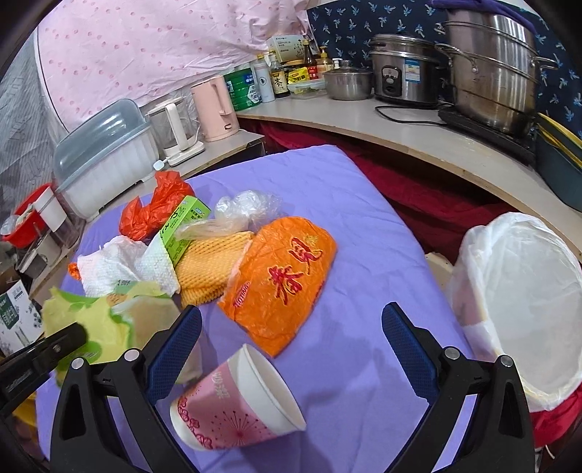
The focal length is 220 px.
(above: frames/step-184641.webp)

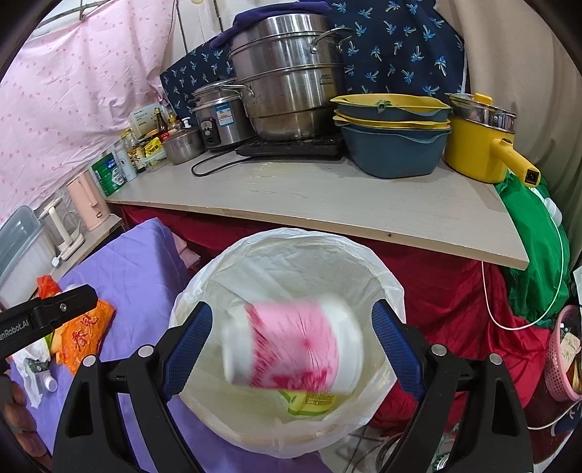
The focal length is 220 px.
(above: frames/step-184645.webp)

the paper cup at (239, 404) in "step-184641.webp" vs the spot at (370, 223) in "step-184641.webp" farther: The spot at (370, 223) in "step-184641.webp"
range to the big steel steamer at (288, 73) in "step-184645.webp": 374 mm
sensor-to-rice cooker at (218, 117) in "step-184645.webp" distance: 630 mm
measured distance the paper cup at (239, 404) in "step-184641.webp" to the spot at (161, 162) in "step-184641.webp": 754 mm
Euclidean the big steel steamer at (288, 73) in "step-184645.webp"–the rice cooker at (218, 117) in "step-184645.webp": 351 mm
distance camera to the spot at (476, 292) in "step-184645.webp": 385 mm
